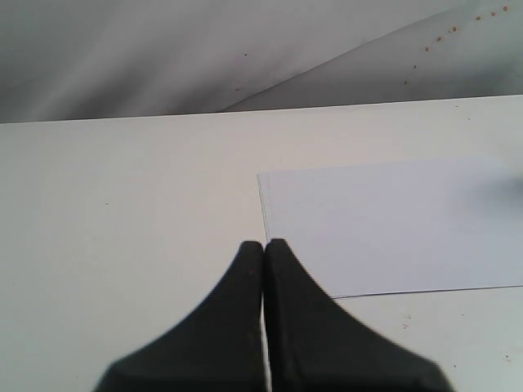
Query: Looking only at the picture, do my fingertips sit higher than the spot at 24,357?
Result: Yes.
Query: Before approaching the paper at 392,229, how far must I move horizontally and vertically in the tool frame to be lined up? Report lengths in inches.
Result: 6 inches right and 5 inches down.
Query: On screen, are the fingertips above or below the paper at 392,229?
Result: Below.
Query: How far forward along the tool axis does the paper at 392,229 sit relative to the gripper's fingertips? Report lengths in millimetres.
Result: ~299 millimetres.
